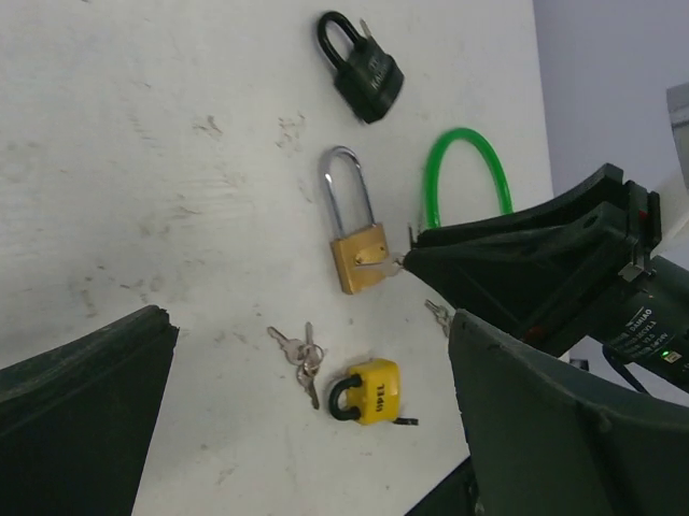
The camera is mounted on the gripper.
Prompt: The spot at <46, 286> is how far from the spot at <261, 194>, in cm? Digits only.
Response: 14.7

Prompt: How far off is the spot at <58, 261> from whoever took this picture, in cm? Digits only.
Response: 23.0

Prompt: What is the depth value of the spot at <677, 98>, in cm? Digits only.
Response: 20.1

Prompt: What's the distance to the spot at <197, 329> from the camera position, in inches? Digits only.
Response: 11.2

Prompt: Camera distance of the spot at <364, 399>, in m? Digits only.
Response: 0.362

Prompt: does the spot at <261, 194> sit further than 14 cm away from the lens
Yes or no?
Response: Yes.

